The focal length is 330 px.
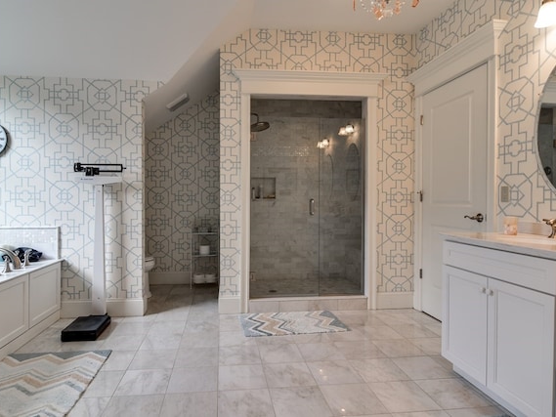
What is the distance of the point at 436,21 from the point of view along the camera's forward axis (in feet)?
10.5

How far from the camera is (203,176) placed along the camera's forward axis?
453 centimetres

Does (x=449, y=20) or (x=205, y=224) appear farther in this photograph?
(x=205, y=224)

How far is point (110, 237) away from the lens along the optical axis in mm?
3160

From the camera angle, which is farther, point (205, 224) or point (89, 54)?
point (205, 224)

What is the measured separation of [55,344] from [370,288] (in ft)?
9.44

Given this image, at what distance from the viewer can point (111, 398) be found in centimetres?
182

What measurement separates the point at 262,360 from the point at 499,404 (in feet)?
4.58

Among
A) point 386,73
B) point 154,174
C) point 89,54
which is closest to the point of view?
point 89,54

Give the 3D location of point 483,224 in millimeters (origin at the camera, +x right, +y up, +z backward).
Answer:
(1588, -121, -2629)

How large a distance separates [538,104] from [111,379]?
126 inches

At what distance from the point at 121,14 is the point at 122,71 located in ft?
2.03

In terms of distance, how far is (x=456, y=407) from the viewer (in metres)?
1.81

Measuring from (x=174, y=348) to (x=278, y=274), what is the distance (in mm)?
1568

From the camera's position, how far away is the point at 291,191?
3.96 m

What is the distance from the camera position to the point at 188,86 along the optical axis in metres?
3.72

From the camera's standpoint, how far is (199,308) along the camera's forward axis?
11.4 ft

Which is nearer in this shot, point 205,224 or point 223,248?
point 223,248

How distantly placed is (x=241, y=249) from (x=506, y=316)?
86.8 inches

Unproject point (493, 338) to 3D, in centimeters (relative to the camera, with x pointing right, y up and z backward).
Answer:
(112, -68, -177)

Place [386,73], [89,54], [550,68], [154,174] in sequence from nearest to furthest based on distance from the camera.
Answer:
1. [550,68]
2. [89,54]
3. [386,73]
4. [154,174]

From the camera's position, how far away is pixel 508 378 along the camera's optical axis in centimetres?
169

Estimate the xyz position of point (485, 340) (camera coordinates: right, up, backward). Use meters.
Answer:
(1.12, -0.71, -1.83)
